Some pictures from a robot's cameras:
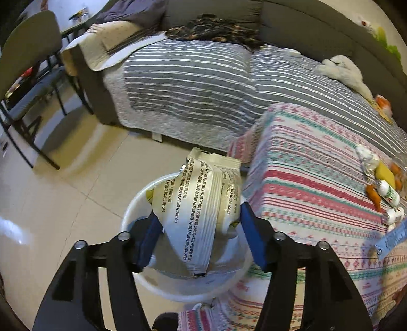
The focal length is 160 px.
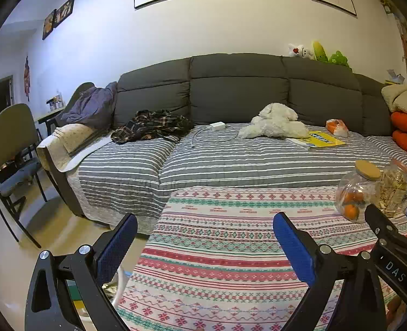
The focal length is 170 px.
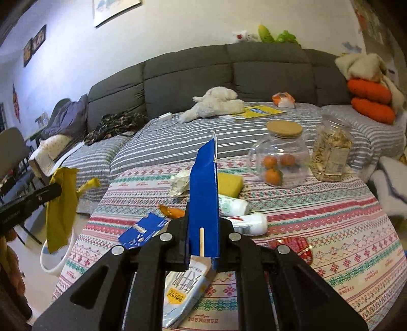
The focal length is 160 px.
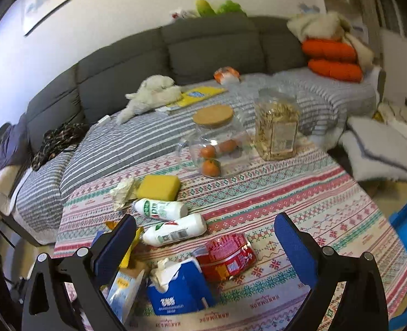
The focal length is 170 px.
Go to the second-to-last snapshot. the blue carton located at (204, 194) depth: 0.086m.
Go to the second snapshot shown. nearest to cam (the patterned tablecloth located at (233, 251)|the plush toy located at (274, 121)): The patterned tablecloth.
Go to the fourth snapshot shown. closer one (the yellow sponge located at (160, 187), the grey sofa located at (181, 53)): The yellow sponge.
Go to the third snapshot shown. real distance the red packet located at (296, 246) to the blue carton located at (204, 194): 0.179m.
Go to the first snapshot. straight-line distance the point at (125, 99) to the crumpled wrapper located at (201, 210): 0.573m.
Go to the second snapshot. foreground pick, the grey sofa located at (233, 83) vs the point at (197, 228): The point at (197, 228).
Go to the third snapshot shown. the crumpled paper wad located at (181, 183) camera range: 0.351m.
